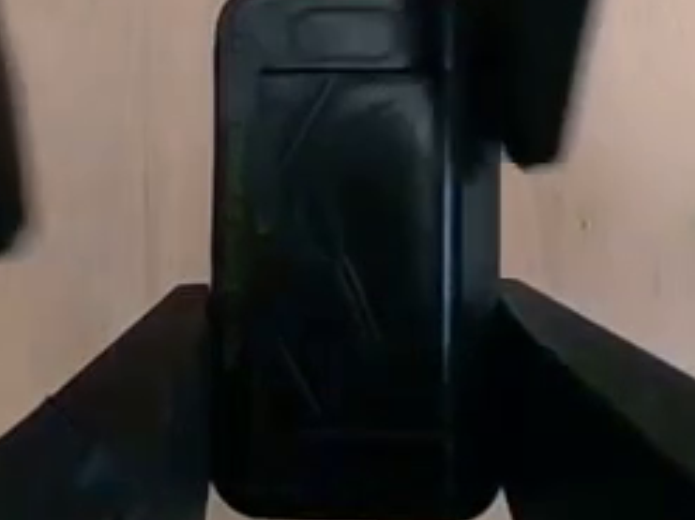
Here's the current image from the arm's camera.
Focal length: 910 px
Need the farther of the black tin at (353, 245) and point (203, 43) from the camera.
point (203, 43)
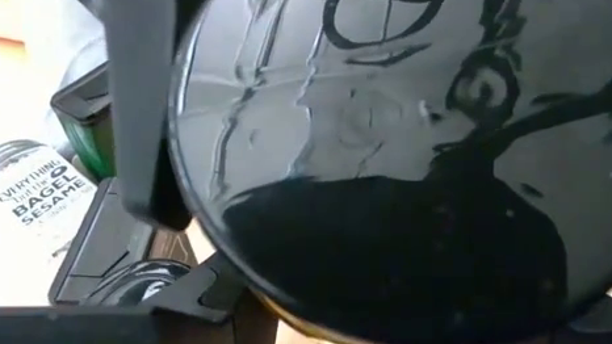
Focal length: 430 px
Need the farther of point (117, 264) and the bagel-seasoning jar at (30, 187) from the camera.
bagel-seasoning jar at (30, 187)
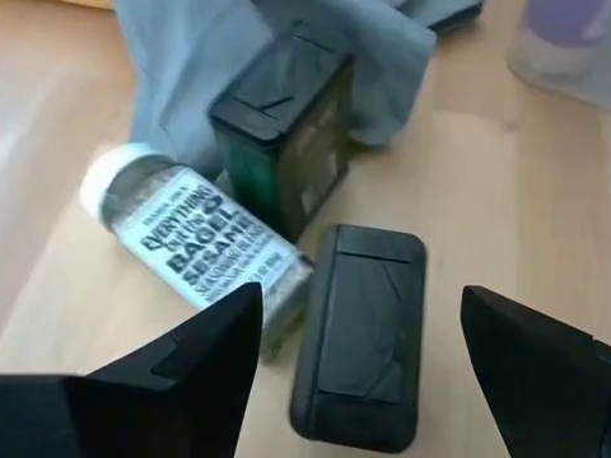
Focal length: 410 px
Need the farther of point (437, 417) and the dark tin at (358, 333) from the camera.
point (437, 417)
